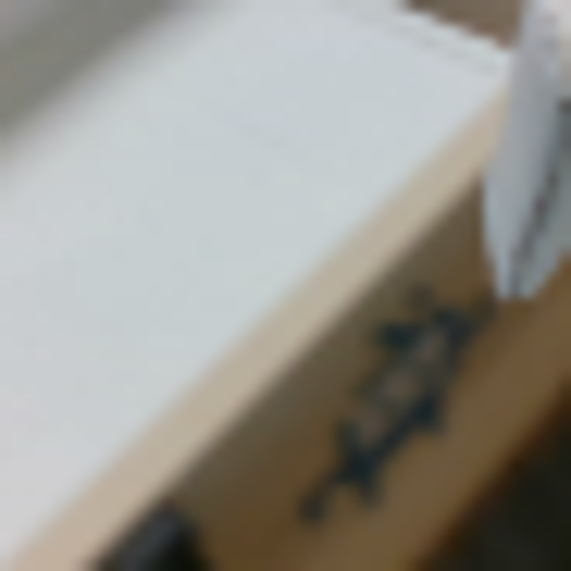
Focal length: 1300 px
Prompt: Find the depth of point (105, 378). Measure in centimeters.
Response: 40.7 centimeters

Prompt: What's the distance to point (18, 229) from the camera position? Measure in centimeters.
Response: 45.2 centimeters

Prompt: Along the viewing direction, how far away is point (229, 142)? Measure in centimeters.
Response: 47.1 centimeters

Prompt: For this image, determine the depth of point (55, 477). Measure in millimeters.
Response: 385 millimeters

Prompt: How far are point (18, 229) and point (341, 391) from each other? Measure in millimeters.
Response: 158 millimeters

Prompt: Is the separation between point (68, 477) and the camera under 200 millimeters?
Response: no

